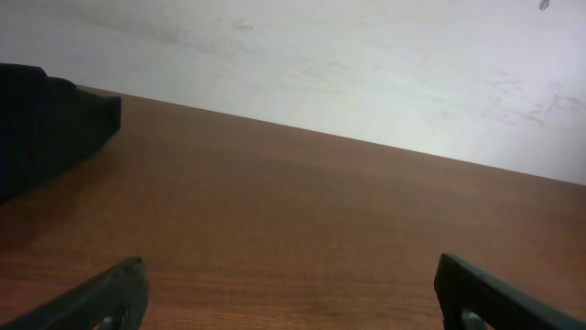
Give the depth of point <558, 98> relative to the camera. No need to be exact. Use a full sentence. Point <558, 98> lies at roughly 0.64 m from the camera.
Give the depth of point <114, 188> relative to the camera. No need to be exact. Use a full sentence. Point <114, 188> lies at roughly 0.35 m from the camera.
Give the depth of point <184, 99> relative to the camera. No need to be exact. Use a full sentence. Point <184, 99> lies at roughly 0.59 m from the camera.
